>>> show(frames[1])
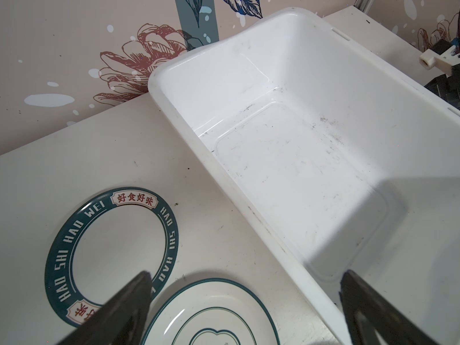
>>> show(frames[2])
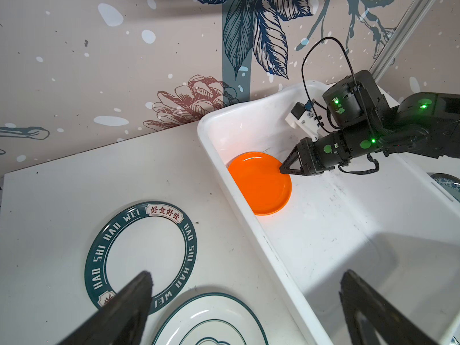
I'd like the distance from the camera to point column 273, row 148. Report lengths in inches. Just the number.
20.0
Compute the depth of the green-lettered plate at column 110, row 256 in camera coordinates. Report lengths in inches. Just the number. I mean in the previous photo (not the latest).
12.3
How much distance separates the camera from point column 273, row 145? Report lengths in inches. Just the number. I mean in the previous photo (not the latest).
15.2
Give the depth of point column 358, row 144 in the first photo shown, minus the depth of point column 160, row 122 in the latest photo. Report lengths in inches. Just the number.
-6.4
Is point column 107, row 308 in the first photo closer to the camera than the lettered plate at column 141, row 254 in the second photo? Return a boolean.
true
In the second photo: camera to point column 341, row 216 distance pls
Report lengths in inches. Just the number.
16.5
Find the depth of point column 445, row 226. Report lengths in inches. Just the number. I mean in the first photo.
9.9
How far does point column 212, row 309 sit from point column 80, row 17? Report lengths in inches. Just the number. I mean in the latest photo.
19.2
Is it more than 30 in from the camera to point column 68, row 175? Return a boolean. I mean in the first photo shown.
false
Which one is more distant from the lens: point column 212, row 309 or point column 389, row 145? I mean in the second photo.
point column 212, row 309
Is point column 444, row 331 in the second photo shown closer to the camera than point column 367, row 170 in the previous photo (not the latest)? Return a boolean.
true
